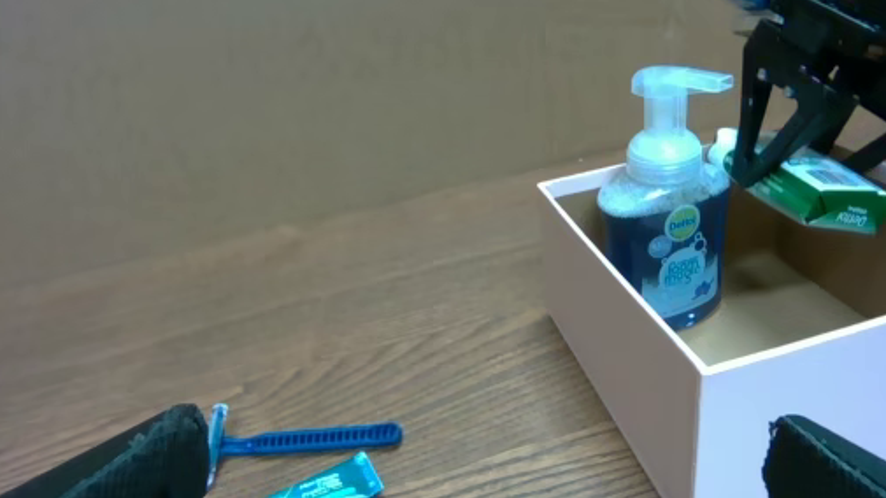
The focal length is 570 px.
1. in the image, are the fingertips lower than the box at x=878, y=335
yes
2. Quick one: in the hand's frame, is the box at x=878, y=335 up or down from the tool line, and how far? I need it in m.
down by 0.057
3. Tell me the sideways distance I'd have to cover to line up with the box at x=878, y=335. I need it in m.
right by 0.147
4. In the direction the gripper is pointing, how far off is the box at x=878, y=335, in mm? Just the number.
105
